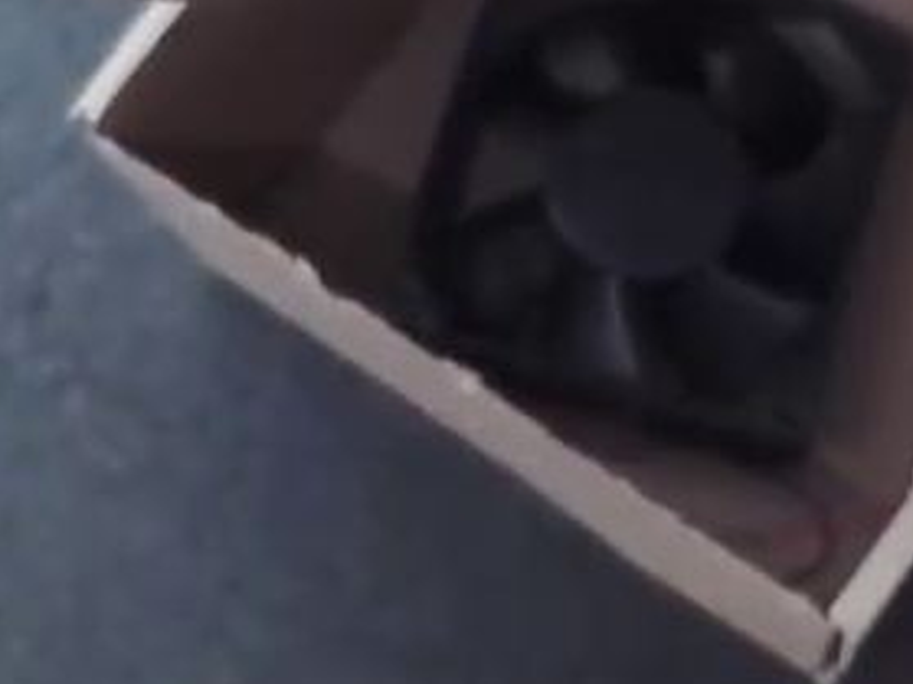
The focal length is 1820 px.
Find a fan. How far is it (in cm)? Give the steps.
Pixel: (659, 211)
Edges: (440, 135), (851, 243)
Apparent span = √((851 - 440)² + (243 - 135)²) = 425 px
True span ≈ 9.1 cm
Depth = focal length · true span / apparent span = 1820 · 9.1 / 425 = 39.0 cm
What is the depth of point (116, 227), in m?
0.42
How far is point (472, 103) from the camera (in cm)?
38.7
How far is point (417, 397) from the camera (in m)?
0.38
